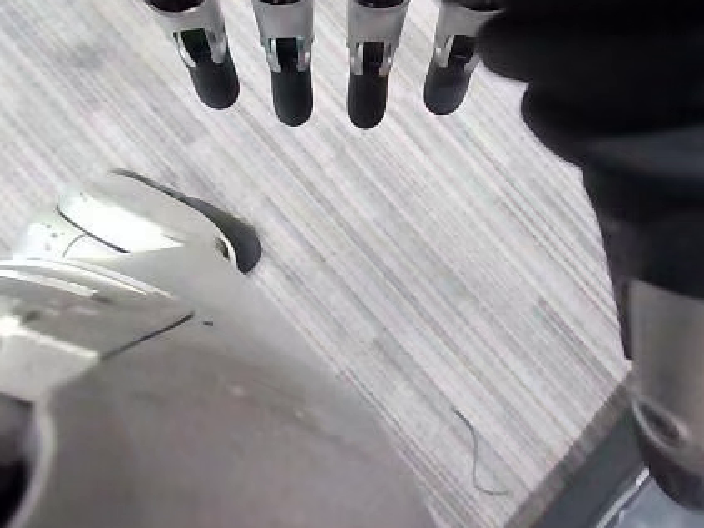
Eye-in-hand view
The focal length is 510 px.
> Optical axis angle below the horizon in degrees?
77
